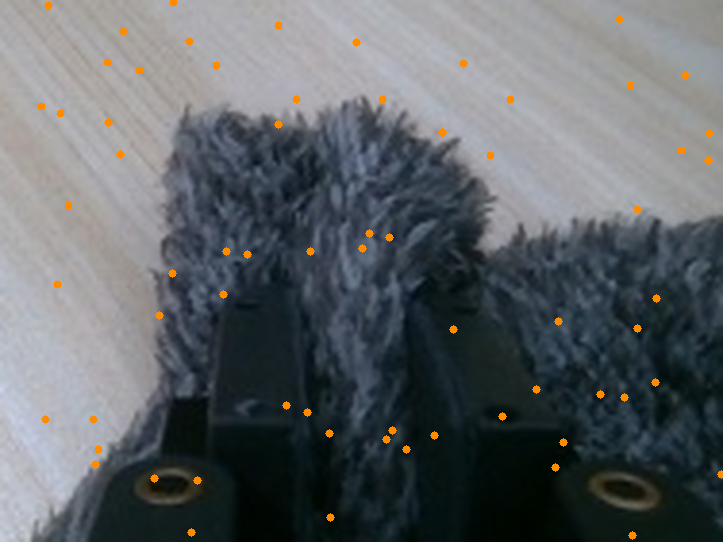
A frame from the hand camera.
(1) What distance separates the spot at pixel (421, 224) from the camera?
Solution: About 98mm
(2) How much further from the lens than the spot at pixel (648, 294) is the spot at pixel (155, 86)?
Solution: About 36mm
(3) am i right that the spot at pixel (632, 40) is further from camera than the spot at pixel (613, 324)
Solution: Yes
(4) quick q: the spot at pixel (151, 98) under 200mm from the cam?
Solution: Yes
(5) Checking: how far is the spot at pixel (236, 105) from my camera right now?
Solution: About 137mm
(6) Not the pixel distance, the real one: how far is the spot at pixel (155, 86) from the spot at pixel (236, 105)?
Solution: About 14mm
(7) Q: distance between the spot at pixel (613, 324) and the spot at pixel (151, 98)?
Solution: About 81mm
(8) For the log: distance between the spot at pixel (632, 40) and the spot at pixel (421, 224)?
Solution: About 71mm
